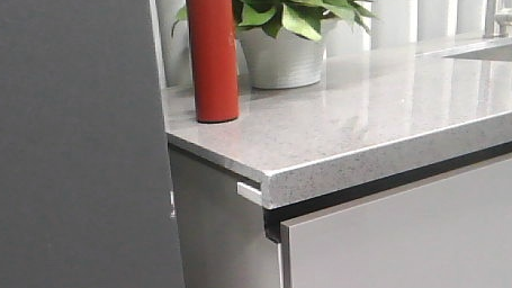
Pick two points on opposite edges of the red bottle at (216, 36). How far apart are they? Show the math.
Actual size ≈ 6.9 cm
Opposite edges: (190, 39), (235, 35)
Size in pixels = √((235 − 190)² + (39 − 35)²) = 45 px
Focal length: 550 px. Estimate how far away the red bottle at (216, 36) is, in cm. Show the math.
Distance = focal length × actual size ÷ size in pixels = 550 × 6.9 ÷ 45 = 84.3 cm
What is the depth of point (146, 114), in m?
0.47
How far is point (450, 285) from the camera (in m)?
0.79
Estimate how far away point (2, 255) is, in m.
0.45
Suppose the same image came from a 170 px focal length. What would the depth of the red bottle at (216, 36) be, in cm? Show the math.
Distance = focal length × actual size ÷ size in pixels = 170 × 6.9 ÷ 45 = 26.1 cm
